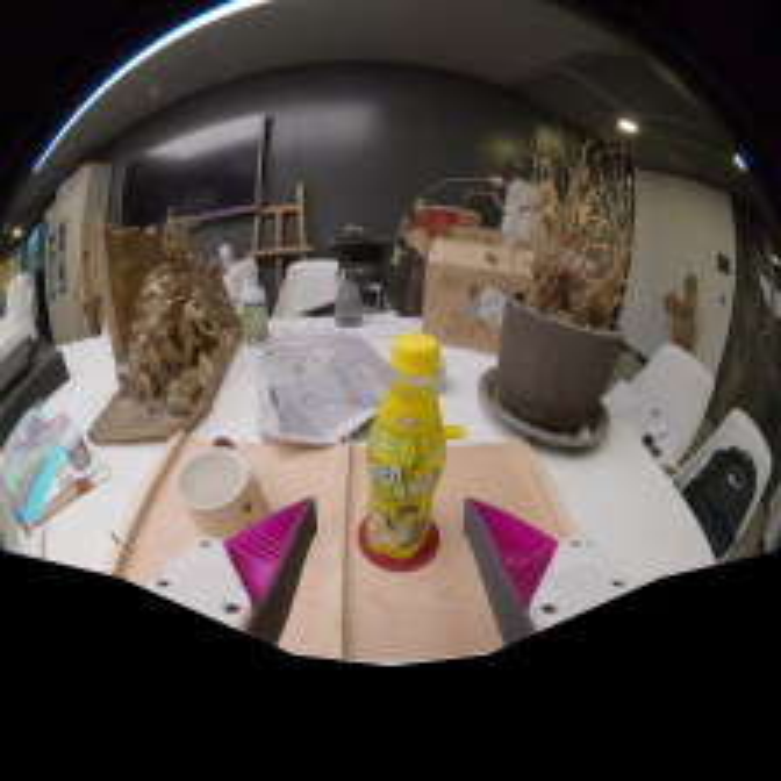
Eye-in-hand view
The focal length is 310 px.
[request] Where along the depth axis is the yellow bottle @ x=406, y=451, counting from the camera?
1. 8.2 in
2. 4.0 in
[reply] 1
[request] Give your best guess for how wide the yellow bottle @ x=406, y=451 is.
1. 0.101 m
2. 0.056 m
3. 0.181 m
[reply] 2
